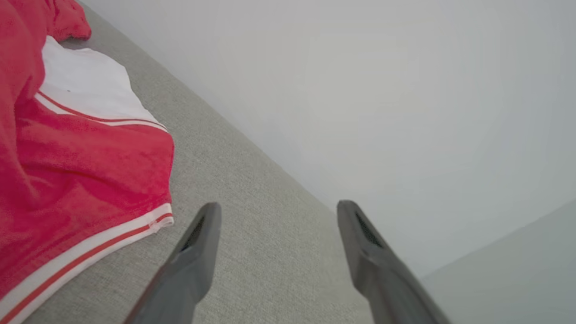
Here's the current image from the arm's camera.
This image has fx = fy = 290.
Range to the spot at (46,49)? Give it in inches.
Around 8.8 in.
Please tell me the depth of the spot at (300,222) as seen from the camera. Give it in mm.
366 mm, roughly.
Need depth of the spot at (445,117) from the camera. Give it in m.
0.565 m, roughly.
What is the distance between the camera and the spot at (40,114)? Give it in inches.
It's roughly 7.1 in from the lens.
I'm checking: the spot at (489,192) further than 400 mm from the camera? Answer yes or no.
Yes.
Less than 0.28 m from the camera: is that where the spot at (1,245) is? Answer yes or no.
Yes.
